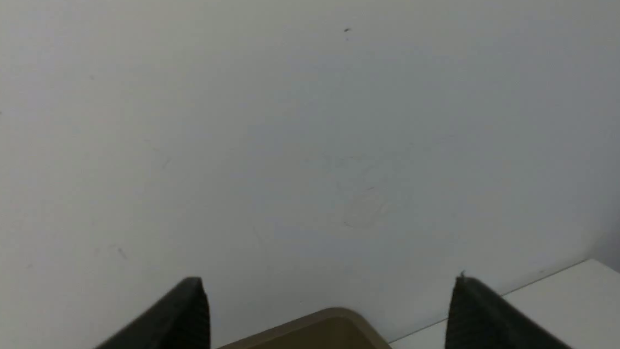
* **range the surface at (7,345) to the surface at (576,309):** 72.5 cm
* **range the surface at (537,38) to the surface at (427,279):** 31.2 cm
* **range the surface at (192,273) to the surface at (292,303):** 12.6 cm
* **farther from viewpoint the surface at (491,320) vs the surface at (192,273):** the surface at (192,273)
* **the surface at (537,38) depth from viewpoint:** 54.4 cm
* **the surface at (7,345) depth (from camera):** 40.4 cm
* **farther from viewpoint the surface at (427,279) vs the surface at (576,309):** the surface at (576,309)
